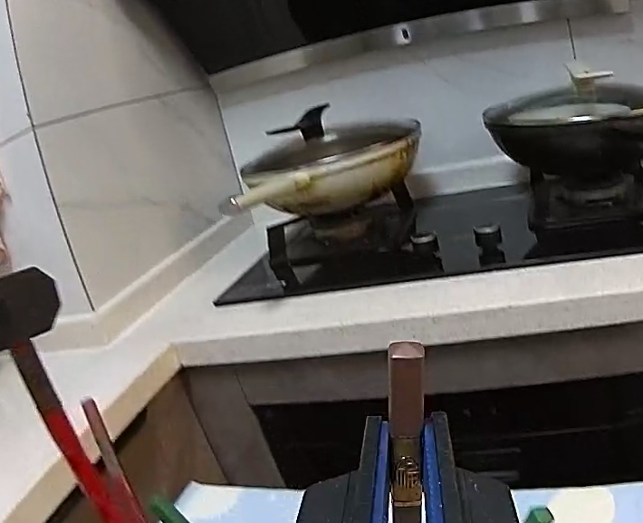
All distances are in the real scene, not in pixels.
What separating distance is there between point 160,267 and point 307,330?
1.342 ft

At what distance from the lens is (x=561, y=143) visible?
733 millimetres

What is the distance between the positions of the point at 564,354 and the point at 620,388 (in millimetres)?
93

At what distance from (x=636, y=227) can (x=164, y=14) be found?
3.184ft

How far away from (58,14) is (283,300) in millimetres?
607

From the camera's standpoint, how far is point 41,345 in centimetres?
89.1

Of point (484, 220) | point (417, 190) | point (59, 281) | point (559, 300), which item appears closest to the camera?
point (559, 300)

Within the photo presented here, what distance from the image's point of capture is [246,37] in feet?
3.58

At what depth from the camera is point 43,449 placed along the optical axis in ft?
1.91

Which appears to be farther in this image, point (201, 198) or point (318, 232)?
point (201, 198)

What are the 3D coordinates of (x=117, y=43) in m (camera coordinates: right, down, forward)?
(-0.388, -0.400, 0.940)

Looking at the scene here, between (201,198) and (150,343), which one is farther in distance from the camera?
(201,198)

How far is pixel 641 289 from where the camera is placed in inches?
21.88

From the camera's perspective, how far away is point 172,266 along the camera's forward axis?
1022 millimetres

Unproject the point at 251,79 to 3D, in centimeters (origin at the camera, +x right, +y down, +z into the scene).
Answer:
(-16.0, -39.4, 117.6)

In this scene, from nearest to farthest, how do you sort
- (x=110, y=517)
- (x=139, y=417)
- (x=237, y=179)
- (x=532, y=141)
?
(x=110, y=517) → (x=139, y=417) → (x=532, y=141) → (x=237, y=179)

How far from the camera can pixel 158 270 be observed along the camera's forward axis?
984 mm

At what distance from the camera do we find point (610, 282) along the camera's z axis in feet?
1.94

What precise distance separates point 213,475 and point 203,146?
2.252 feet

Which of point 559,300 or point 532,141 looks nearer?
point 559,300

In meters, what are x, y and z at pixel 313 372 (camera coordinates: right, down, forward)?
(-0.012, 0.146, 0.738)

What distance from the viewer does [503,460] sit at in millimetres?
708

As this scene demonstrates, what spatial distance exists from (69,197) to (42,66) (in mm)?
213
